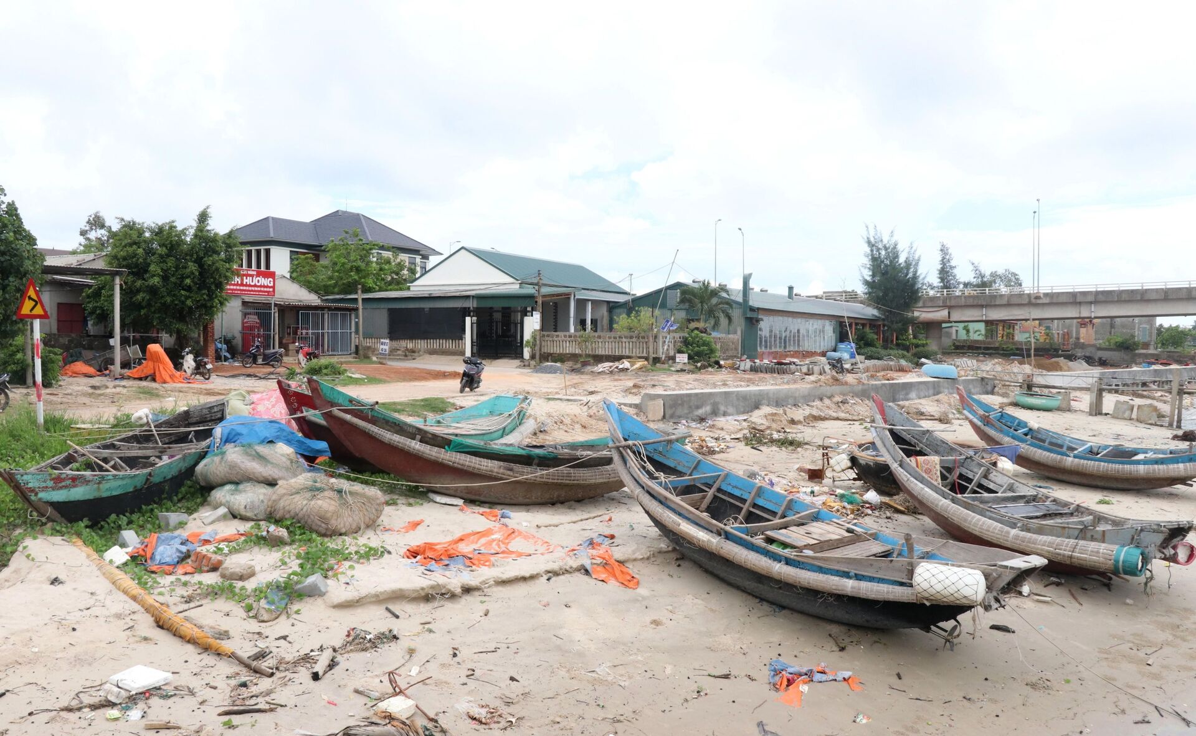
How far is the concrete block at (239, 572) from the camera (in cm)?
634.8
